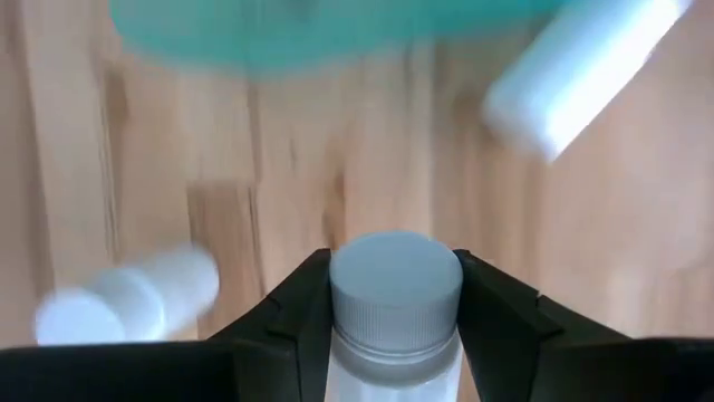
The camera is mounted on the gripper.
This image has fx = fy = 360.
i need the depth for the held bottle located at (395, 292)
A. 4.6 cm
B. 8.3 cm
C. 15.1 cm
B.
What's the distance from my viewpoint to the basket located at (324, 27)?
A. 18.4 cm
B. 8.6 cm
A.
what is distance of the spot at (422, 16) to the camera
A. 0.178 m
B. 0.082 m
A.
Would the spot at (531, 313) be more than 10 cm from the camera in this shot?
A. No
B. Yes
A.
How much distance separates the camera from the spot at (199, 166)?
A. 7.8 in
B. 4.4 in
A.
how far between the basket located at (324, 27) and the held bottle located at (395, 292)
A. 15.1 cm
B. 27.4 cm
A.
